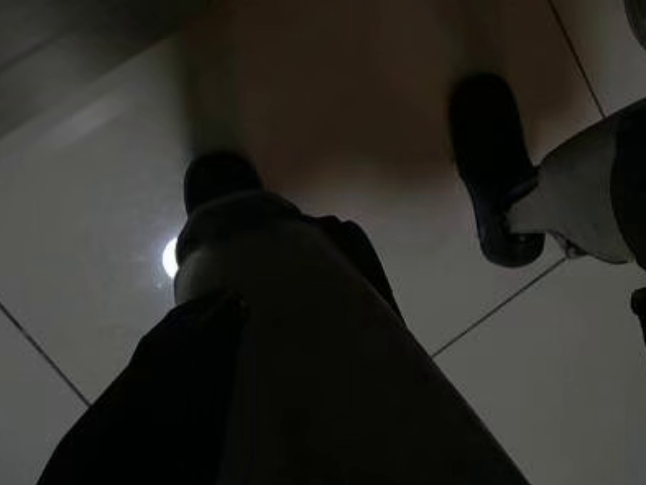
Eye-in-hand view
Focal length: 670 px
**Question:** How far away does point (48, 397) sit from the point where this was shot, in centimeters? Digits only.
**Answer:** 60.0

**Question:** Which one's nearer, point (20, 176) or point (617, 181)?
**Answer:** point (617, 181)

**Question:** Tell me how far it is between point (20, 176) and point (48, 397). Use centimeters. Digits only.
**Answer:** 18.9

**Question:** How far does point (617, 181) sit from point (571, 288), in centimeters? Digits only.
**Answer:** 38.4

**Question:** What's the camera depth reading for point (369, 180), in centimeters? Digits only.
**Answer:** 60.9

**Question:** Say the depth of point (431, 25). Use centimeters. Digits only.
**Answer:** 58.7

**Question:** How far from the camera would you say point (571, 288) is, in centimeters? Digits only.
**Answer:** 67.7

